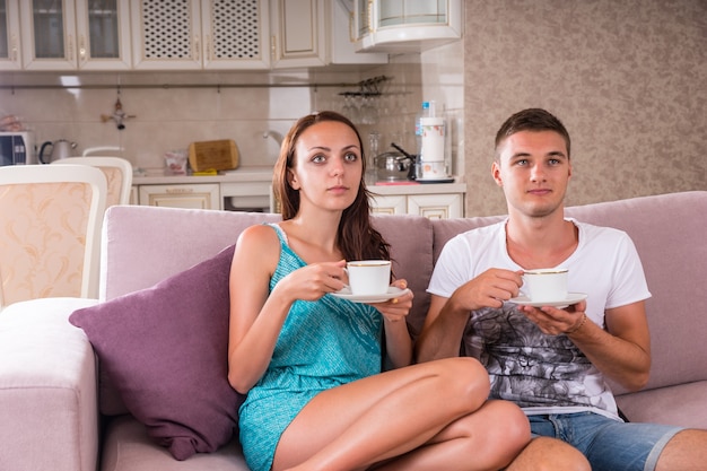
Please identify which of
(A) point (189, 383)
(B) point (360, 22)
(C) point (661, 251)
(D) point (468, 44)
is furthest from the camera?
(B) point (360, 22)

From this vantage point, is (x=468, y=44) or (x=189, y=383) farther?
(x=468, y=44)

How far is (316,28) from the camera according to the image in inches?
220

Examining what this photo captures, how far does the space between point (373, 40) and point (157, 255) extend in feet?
9.34

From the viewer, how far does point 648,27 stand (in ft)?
14.6

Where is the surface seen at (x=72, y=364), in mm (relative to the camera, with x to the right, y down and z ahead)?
(-506, 232, 1644)

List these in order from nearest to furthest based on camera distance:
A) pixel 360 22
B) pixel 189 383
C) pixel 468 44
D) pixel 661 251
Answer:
pixel 189 383, pixel 661 251, pixel 468 44, pixel 360 22

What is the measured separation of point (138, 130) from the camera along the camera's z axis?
5.92 meters

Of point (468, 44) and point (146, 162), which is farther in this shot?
point (146, 162)

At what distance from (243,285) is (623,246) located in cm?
84

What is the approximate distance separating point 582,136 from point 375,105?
1.73 metres

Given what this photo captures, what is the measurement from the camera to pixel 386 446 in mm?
1643

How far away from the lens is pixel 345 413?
5.66 ft

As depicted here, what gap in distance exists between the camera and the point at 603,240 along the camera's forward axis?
2021mm

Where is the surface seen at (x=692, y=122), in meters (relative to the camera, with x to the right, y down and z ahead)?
(1.69, -0.56, 4.54)

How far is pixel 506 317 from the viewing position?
2.00 m

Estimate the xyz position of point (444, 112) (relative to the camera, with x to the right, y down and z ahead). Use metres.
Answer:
(0.45, -0.61, 4.55)

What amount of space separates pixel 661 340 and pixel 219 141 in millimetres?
4086

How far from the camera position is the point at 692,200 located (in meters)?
2.40

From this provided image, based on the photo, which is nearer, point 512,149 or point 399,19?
point 512,149

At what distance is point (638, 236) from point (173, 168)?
13.1 feet

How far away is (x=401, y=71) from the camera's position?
5.22 m

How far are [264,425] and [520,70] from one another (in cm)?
294
